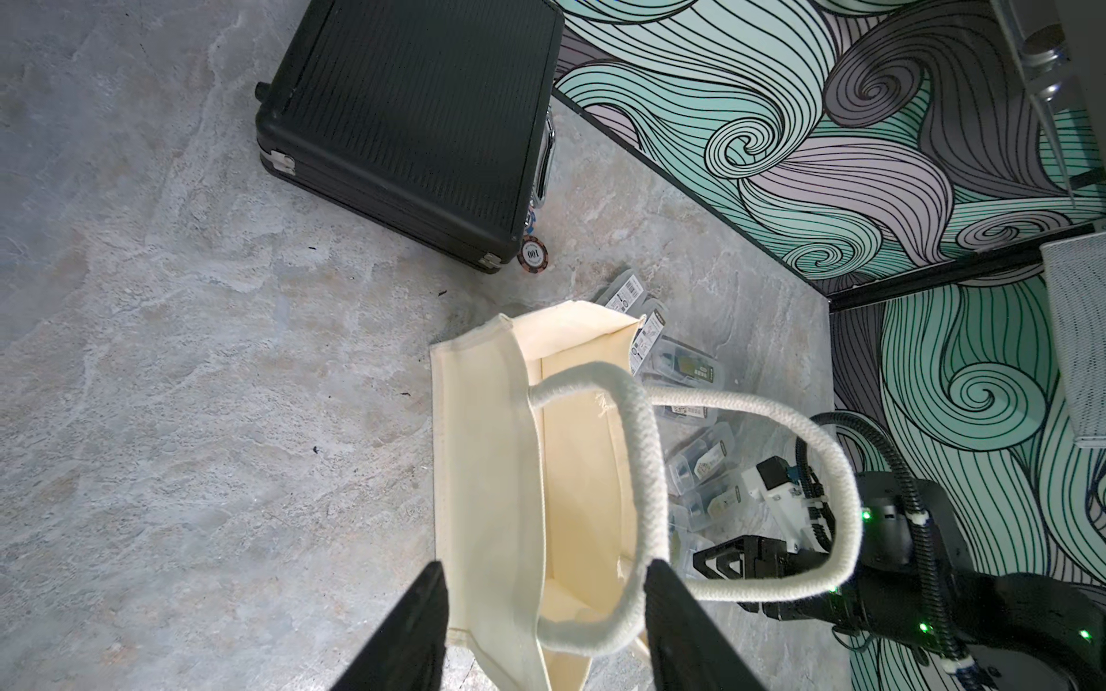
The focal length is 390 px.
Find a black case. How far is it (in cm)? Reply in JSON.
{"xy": [405, 99], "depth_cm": 32.8}
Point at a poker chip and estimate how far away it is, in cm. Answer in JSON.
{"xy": [531, 255], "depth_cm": 43.8}
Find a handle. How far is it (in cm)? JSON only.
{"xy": [647, 476], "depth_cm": 13.9}
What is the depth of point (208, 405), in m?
0.266
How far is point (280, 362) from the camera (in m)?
0.292
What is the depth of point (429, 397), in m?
0.345
